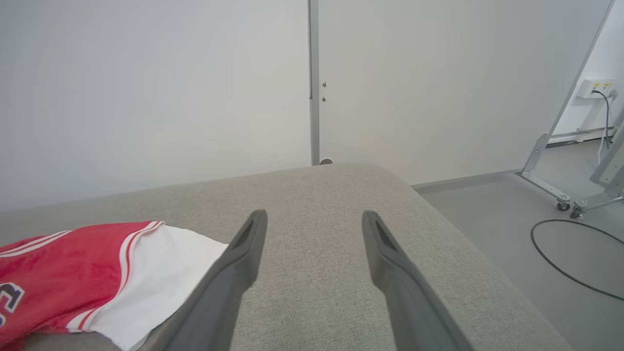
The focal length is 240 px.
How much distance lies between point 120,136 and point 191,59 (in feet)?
0.750

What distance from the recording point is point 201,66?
0.484 metres

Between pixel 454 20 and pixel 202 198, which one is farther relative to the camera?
pixel 454 20

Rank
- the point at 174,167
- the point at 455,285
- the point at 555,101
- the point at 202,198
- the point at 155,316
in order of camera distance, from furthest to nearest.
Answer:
1. the point at 555,101
2. the point at 174,167
3. the point at 202,198
4. the point at 455,285
5. the point at 155,316

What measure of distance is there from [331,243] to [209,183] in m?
0.258

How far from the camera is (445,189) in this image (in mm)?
1017

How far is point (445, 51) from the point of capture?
2.028 ft

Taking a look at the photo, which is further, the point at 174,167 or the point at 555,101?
the point at 555,101

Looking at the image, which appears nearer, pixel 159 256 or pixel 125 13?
pixel 159 256

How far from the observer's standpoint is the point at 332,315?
22.6 centimetres

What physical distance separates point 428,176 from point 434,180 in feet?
0.121

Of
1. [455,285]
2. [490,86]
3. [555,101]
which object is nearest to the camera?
[455,285]

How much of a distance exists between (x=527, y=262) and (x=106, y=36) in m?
1.156

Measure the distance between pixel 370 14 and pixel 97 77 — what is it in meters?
0.571

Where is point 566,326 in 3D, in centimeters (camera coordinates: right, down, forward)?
(60.3, 36.0, 52.7)

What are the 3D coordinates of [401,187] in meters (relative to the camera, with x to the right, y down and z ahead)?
(0.163, 0.025, 0.430)

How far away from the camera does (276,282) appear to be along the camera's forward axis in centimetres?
25.3

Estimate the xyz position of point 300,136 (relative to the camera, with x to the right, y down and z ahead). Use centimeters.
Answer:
(-2.6, -9.6, 62.1)

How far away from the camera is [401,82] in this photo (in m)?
0.634

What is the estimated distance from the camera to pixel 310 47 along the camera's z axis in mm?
519

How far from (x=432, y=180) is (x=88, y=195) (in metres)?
1.010

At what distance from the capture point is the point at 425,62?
62.0cm

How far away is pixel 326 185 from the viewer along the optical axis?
417 mm
